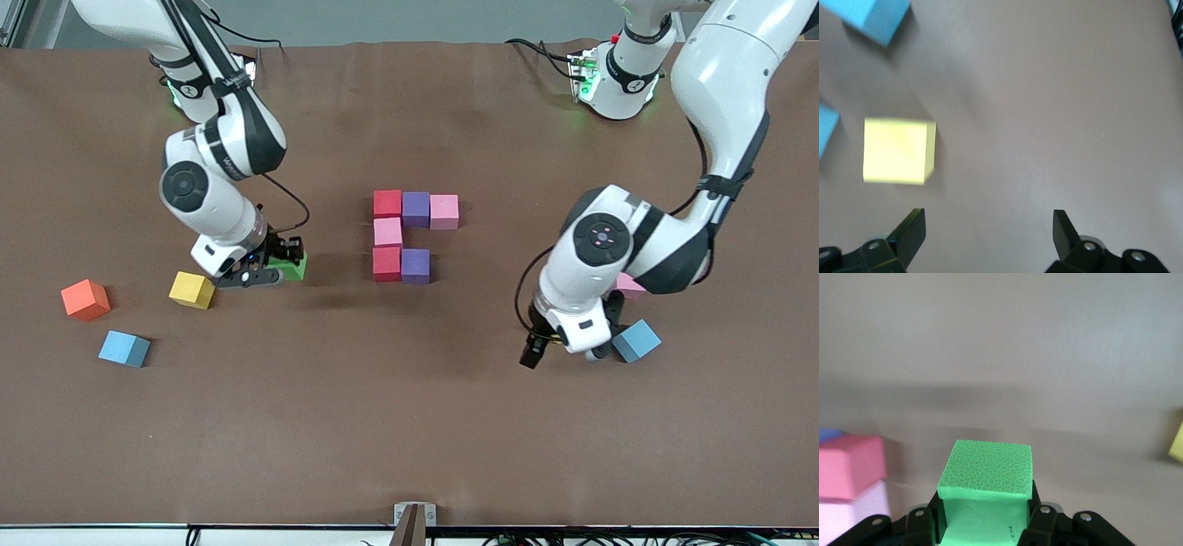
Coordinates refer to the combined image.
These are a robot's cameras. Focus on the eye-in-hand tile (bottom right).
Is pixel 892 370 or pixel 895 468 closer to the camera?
pixel 892 370

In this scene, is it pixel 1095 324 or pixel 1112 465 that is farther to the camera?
pixel 1112 465

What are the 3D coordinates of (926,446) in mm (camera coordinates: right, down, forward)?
(-101, 49, 295)

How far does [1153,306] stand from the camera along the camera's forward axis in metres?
0.23

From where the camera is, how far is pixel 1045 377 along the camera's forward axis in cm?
26.0

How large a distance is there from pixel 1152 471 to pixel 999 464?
0.22 m

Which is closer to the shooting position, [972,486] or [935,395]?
[972,486]

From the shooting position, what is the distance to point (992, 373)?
26.7 cm

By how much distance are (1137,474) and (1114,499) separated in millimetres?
42

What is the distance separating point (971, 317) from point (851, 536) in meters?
0.23

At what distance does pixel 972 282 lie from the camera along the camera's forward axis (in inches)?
9.89

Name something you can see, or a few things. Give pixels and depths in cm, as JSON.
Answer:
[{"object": "green block", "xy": [986, 489], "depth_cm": 12.2}]

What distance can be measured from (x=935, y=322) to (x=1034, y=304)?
0.12 meters

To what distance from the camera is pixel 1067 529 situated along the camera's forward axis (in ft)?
0.35

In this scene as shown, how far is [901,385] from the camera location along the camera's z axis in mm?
283

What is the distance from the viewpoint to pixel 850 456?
0.832ft

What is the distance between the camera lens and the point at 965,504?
126 mm

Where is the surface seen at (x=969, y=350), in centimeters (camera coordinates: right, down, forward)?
(-4.0, -7.3, 26.5)
